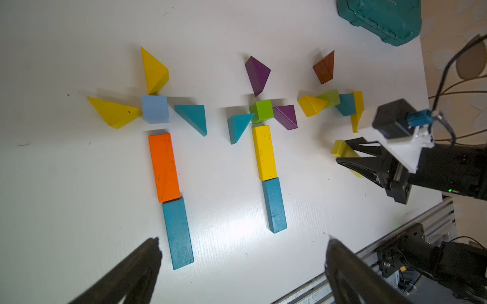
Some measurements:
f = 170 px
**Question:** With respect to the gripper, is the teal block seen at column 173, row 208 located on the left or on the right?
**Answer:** left

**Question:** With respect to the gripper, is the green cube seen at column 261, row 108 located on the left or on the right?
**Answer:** right

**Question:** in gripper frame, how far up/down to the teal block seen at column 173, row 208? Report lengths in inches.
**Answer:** 3.5 down

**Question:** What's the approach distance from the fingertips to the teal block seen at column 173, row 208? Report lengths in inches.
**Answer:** 4.7

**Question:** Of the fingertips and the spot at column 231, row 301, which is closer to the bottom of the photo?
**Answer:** the spot at column 231, row 301

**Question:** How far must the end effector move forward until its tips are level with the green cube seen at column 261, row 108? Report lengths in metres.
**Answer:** 0.222

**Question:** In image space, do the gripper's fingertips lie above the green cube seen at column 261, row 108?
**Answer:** no

